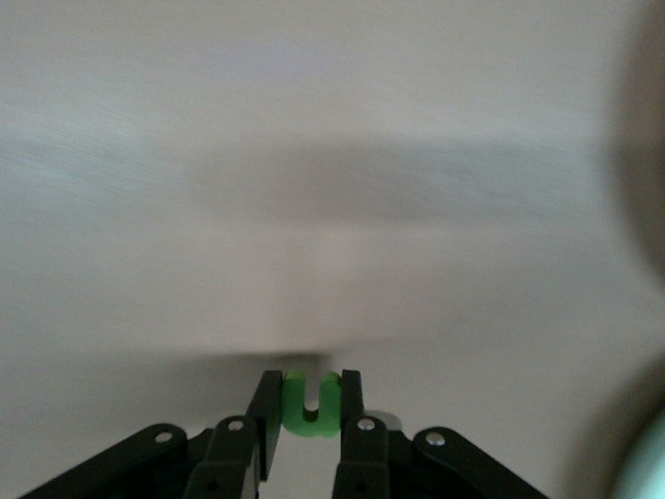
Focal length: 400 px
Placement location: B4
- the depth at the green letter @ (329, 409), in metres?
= 0.146
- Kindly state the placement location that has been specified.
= Location B4
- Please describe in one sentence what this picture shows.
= A black two-fingered gripper holds a bright green U-shaped piece above a pale, softly reflective surface, with part of a rounded teal object visible at the lower right.
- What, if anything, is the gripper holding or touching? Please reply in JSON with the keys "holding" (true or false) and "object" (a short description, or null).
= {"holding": true, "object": "green U-shaped piece"}
